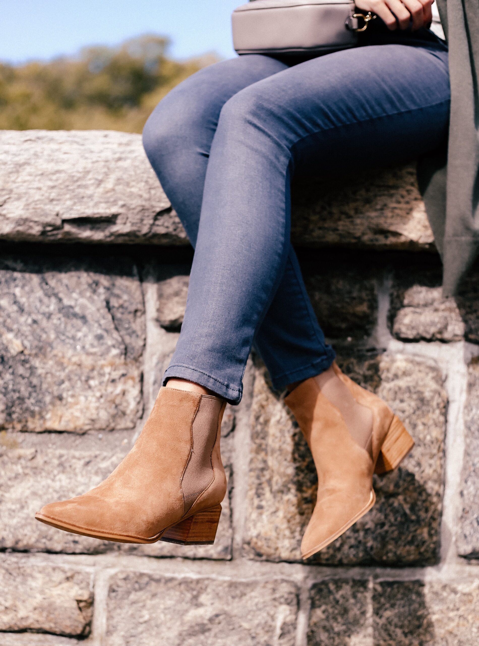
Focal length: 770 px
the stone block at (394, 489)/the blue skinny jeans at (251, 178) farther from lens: the stone block
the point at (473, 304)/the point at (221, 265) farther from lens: the point at (473, 304)
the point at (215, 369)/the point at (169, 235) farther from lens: the point at (169, 235)
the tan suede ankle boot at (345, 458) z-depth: 40.4 inches
